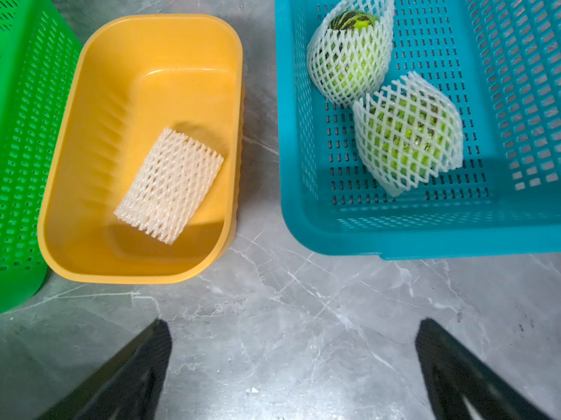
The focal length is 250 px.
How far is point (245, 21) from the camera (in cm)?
33.5
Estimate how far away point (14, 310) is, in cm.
25.8
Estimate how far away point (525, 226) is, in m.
0.157
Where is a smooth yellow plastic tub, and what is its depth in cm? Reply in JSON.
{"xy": [159, 70], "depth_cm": 31.0}
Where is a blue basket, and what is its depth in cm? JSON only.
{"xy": [517, 42], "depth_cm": 25.4}
